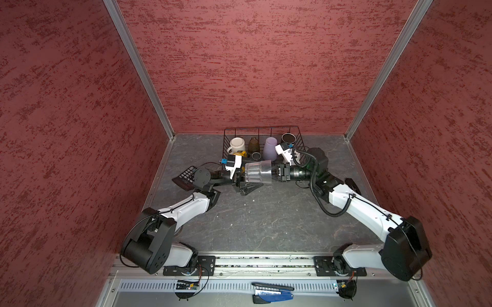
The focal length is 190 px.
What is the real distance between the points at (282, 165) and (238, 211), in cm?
38.4
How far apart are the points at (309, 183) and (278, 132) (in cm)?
69.1
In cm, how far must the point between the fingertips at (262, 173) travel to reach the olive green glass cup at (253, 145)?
41.5
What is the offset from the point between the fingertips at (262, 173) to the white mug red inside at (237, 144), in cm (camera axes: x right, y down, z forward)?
-11.9, -11.7, 39.0
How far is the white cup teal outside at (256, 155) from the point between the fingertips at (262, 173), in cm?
30.5
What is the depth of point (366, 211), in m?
0.49
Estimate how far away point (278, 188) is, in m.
0.99
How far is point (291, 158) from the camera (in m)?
0.69
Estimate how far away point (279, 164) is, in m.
0.67
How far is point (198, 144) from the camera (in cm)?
119.1
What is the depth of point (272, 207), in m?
0.92
